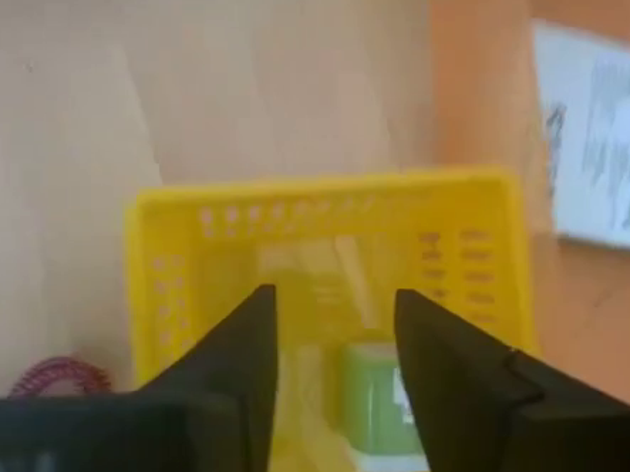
Which of the spot at (569, 346) and the green block at (374, 394) is at the greater distance from the camera?

the spot at (569, 346)

Which is farther from the spot the photo was taken from, the spot at (526, 128) or the spot at (512, 242)?

the spot at (526, 128)

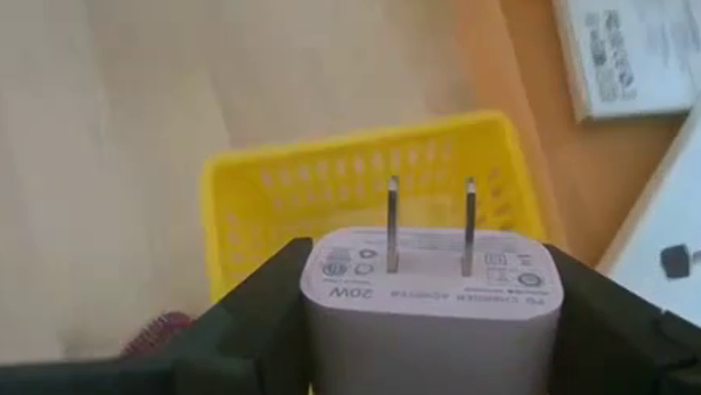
Which of the spot at (319, 284) and the spot at (233, 338) is at the greater distance from the camera?

the spot at (319, 284)

Which is farther from the spot the photo was taken from, the spot at (542, 335) or the spot at (19, 274)?

the spot at (19, 274)

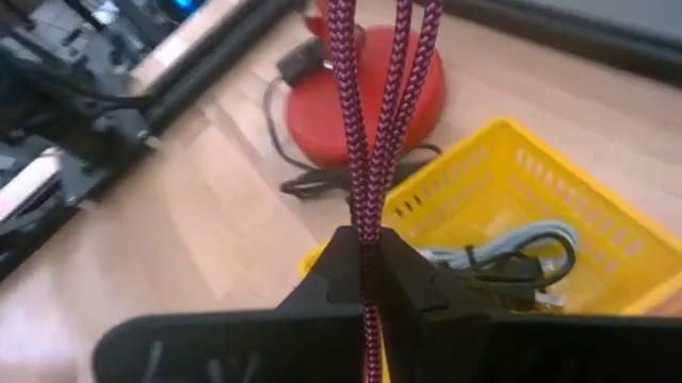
Which of the spot at (229, 53) and the spot at (504, 165) is at the greater distance from the camera?

the spot at (229, 53)

Which is farther from the spot the photo was taken from, the spot at (134, 344) or the spot at (597, 100)?

the spot at (597, 100)

